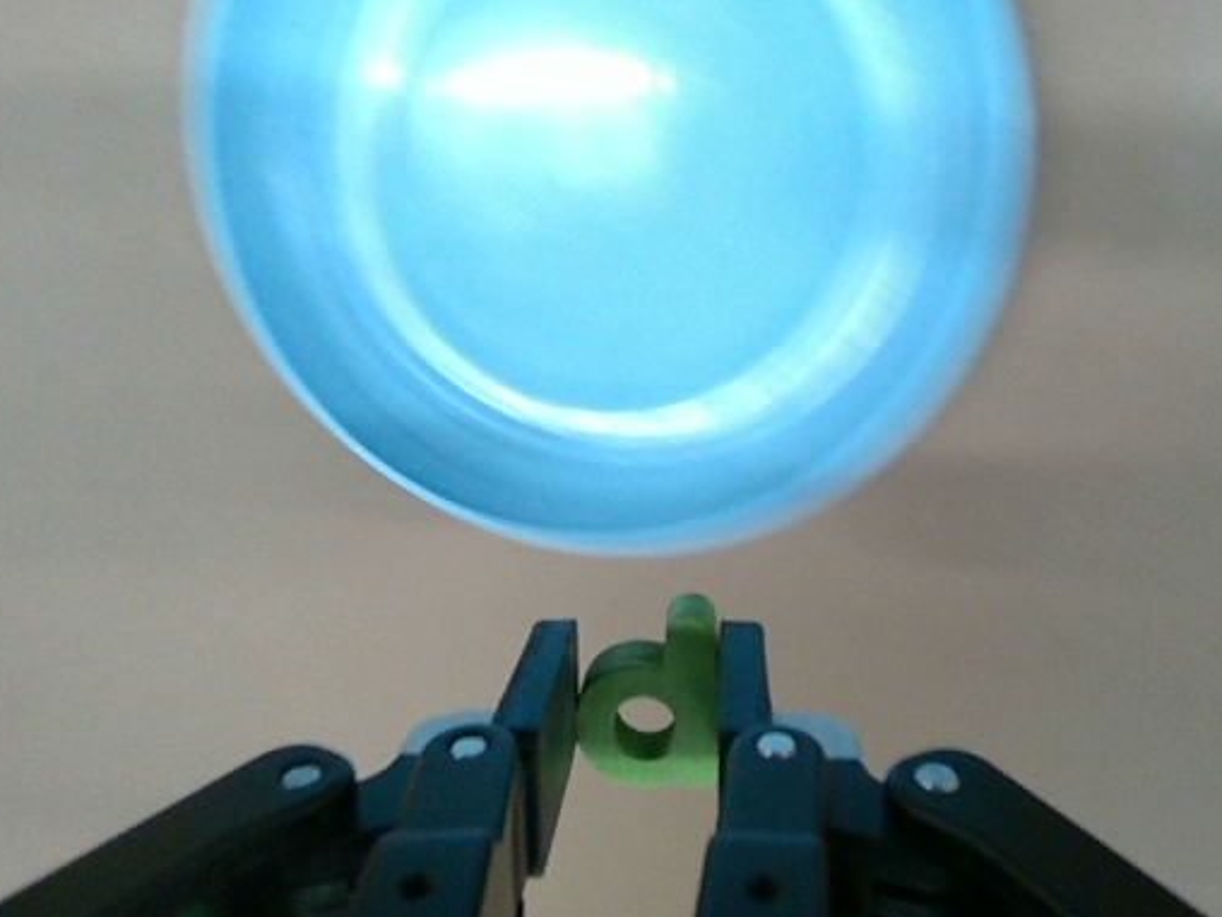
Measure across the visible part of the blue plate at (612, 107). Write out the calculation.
Actual size ≈ 21.2 cm
Edge pixels: (193, 161), (1030, 161)
Size in pixels = 1030 - 193 = 837 px
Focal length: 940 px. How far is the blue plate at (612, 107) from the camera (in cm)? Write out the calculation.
Depth = focal length * actual size / size in pixels = 940 * 21.2 / 837 = 23.8 cm
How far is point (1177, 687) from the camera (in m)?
0.268
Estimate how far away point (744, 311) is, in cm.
24.3
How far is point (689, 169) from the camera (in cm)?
23.8
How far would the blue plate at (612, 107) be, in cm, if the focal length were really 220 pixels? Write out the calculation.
Depth = focal length * actual size / size in pixels = 220 * 21.2 / 837 = 5.6 cm
